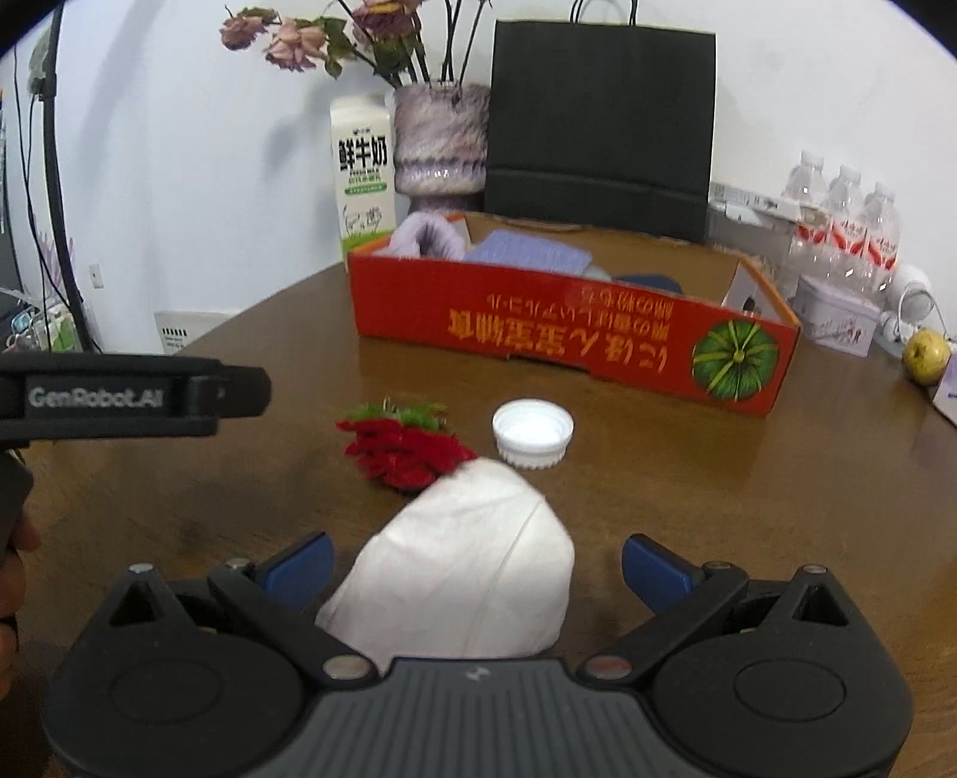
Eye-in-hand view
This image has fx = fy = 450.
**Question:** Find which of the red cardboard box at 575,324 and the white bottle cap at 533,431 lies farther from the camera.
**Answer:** Between the red cardboard box at 575,324 and the white bottle cap at 533,431, the object deeper in the scene is the red cardboard box.

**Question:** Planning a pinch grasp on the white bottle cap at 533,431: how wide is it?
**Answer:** The white bottle cap at 533,431 is roughly 40mm across.

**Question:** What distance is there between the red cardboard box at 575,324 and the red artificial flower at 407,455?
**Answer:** A straight line from the red cardboard box at 575,324 to the red artificial flower at 407,455 would be 154mm long.

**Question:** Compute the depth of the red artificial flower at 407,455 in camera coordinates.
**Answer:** The red artificial flower at 407,455 is at a depth of 184mm.

